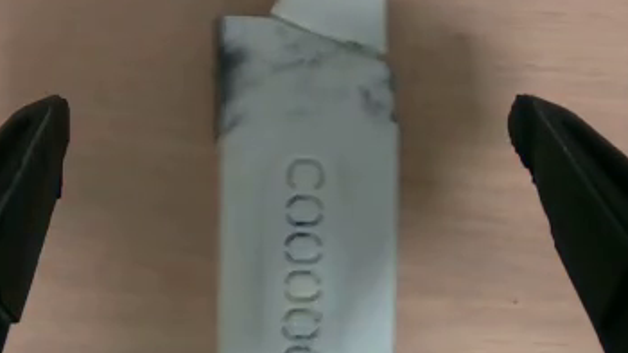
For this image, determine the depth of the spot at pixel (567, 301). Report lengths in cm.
Roughly 17.7cm from the viewpoint.
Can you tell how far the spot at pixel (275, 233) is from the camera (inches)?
Maybe 6.0in.
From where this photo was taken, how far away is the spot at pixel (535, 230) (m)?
0.177m, roughly.
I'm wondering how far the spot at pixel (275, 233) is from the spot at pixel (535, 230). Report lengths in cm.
They're about 7.7cm apart.
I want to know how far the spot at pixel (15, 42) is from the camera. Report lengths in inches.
The spot at pixel (15, 42) sits about 6.3in away.
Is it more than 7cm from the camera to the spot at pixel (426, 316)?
yes
